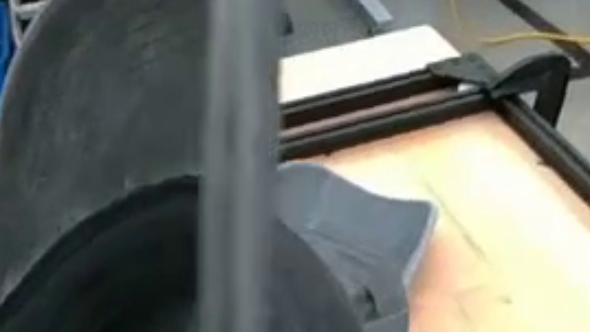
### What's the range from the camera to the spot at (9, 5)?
238.5 cm

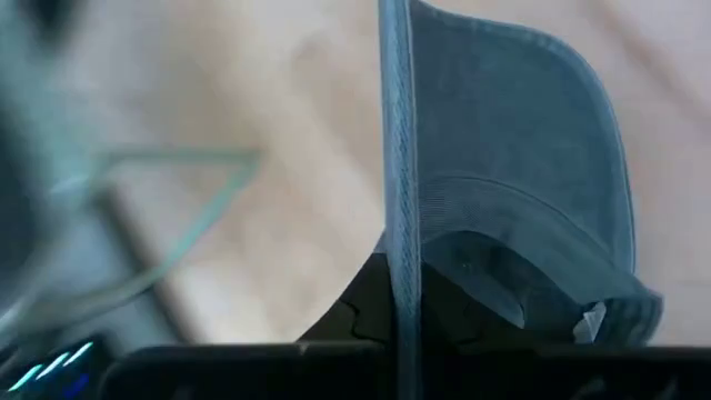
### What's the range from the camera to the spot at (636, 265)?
22.9 cm

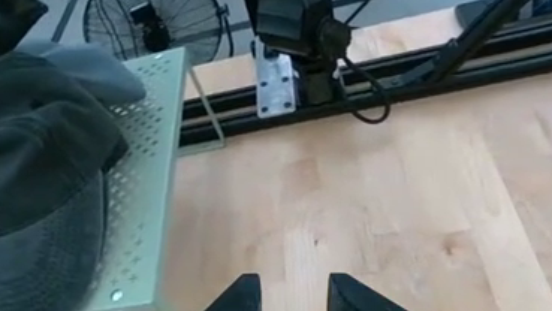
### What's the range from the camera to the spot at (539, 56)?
62.8 cm

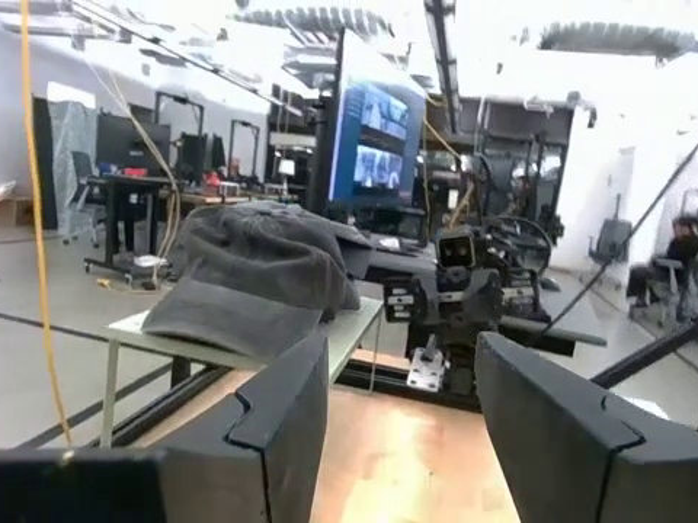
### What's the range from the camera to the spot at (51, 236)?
574.0 cm

